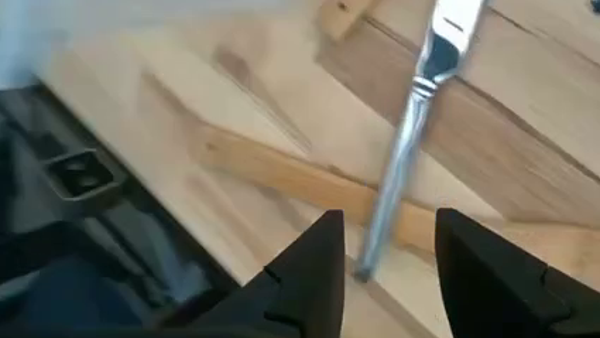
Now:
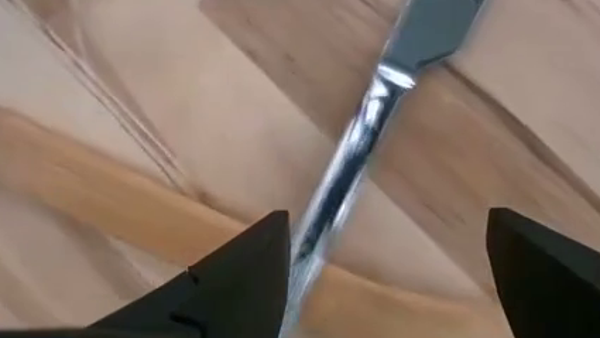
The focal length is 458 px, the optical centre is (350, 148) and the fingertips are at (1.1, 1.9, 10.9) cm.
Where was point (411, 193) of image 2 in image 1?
[449, 158]
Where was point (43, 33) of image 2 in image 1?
[237, 86]
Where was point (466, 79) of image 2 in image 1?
[471, 86]
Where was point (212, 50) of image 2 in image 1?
[324, 84]
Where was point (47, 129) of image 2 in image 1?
[246, 138]
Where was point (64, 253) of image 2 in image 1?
[266, 209]
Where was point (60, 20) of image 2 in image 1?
[244, 77]
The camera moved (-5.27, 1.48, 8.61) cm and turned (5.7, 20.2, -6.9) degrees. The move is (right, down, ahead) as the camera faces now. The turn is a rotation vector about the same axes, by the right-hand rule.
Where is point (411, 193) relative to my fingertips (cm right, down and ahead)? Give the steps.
Match in image 1: (449, 158)
Lens distortion: small
Corrected for the turn = (449, 158) rotated by (-5.7, -20.2, 6.9) degrees = (281, 206)
Disparity in x = 281 − 411 = -130 px
Pixels from centre = 281 − 350 = -69 px
Depth = (focal length × move right − pixels from centre × move ahead) ÷ disparity = (458 × (-5.27) − (-69) × 8.61) ÷ (-130) = (-2413.66 − (-594.09)) ÷ (-130) = -1819.57 ÷ (-130) = 14.0 cm
Right of the camera = (x − centre x) × depth ÷ focal length = (411 − 350) × 14.0 ÷ 458 = 1.9 cm
Down from the camera = (y − centre y) × depth ÷ focal length = (193 − 148) × 14.0 ÷ 458 = 1.4 cm
From the fingertips = (right, down, depth) − fingertips = (1.9, 1.4, 14.0) − (1.1, 1.9, 10.9) = (0.8, -0.5, 3.1) cm
Would the fingertips close on that exact spot? no
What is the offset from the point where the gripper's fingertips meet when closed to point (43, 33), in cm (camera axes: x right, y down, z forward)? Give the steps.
Match in image 1: (237, 86)
Lens distortion: small
Corrected for the turn = (237, 86) rotated by (-5.7, -20.2, 6.9) degrees = (51, 100)
Disparity in y = 100 − 33 = 67 px
Pixels from centre = 100 − 148 = -48 px
Depth = (focal length × move down − pixels from centre × move ahead) ÷ disparity = (458 × 1.48 − (-48) × 8.61) ÷ 67 = (677.84 − (-413.28)) ÷ 67 = 1091.12 ÷ 67 = 16.3 cm
Right of the camera ≈ -11.1 cm
Down from the camera ≈ -4.2 cm
From the fingertips = (right, down, depth) − fingertips = (-11.1, -4.2, 16.3) − (1.1, 1.9, 10.9) = (-12.2, -6.1, 5.4) cm
Would the fingertips close on that exact spot? no
